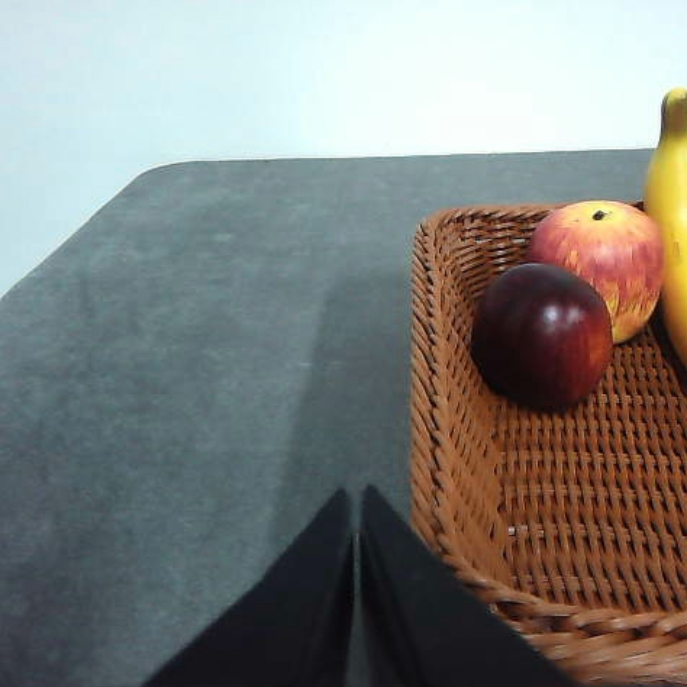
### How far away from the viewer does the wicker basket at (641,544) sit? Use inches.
9.8 in

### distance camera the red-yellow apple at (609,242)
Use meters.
0.320 m

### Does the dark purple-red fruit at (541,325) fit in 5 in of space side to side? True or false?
true

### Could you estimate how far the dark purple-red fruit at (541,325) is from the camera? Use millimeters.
286 mm

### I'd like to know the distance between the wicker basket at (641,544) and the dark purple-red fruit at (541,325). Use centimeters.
9.6 cm

